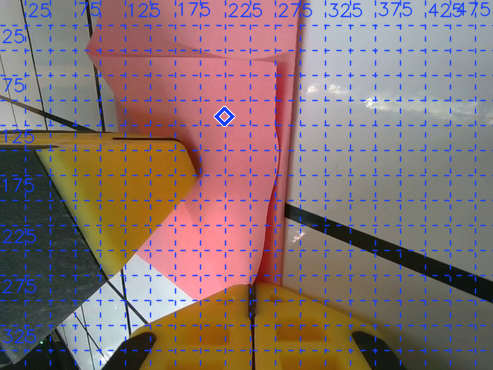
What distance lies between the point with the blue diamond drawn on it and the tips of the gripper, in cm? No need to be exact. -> 6
